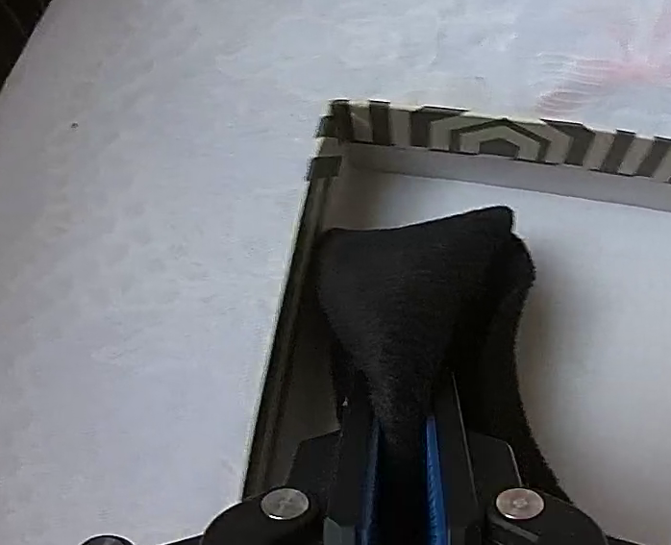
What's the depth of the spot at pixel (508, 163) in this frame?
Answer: Depth: 6.0 in.
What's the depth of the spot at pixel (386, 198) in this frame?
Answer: Depth: 6.5 in.
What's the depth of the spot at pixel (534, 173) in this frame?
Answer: Depth: 6.0 in.
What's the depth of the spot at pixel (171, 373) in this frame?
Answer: Depth: 6.4 in.
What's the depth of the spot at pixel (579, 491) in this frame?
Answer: Depth: 5.4 in.
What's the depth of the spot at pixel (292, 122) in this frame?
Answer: Depth: 7.0 in.
